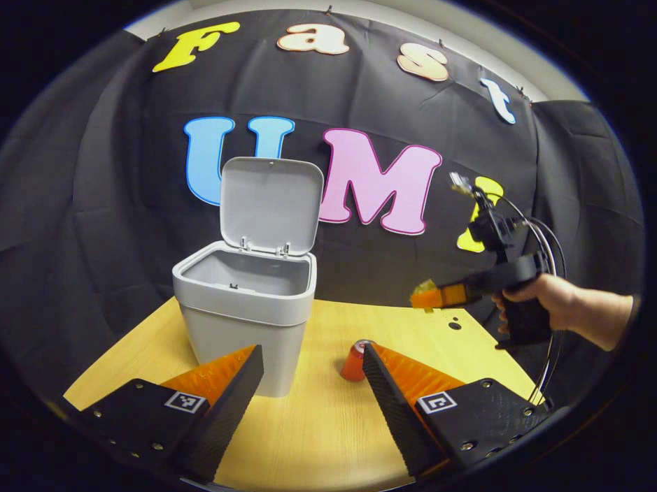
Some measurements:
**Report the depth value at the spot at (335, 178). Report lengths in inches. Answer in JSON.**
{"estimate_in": 23.5}

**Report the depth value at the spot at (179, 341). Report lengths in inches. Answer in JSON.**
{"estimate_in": 16.8}

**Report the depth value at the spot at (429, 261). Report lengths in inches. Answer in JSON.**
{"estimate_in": 28.2}

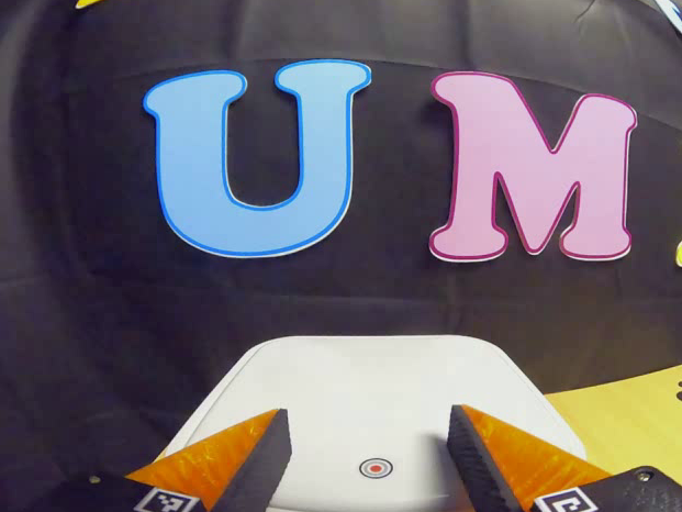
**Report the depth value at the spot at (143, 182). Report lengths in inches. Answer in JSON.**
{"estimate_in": 18.5}

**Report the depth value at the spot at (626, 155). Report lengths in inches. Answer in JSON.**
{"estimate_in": 16.3}

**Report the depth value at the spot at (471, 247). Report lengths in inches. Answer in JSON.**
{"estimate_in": 18.8}

